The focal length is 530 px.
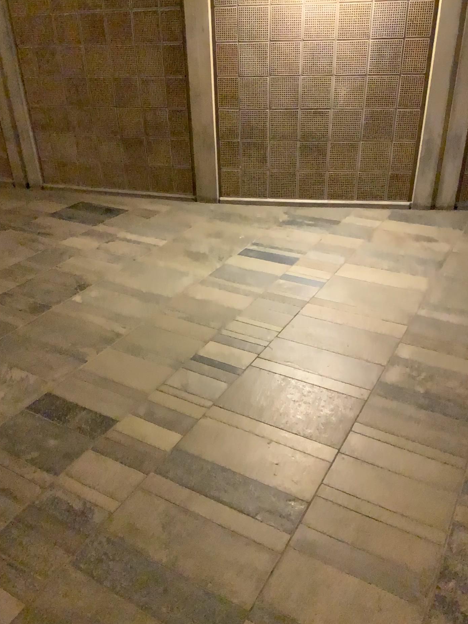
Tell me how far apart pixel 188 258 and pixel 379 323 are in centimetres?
152

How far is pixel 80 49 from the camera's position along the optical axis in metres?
4.68

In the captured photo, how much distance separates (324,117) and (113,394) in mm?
3036

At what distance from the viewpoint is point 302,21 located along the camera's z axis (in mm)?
4111

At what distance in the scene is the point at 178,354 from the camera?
111 inches

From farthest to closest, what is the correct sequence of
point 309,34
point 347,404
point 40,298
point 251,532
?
point 309,34 > point 40,298 > point 347,404 > point 251,532

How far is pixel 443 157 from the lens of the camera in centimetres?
437

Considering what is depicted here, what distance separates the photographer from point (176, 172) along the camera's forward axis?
492 centimetres

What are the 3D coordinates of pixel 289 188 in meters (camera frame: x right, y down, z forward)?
(0.50, -1.11, 4.78)

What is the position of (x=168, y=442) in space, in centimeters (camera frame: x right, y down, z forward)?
(-27, 55, 225)

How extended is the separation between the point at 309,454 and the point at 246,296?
139 cm

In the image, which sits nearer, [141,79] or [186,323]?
[186,323]

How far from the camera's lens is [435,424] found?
228cm

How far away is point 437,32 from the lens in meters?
3.94

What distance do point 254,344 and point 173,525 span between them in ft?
3.93

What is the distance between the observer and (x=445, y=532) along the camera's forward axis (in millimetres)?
1809

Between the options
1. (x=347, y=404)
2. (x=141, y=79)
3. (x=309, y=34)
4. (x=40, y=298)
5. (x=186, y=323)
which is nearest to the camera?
(x=347, y=404)

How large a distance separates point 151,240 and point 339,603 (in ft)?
10.1

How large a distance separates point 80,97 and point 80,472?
12.7 ft

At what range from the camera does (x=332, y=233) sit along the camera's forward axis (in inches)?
166

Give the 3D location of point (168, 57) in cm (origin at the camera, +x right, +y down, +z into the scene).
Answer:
(-55, -213, 445)

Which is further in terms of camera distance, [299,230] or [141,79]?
[141,79]
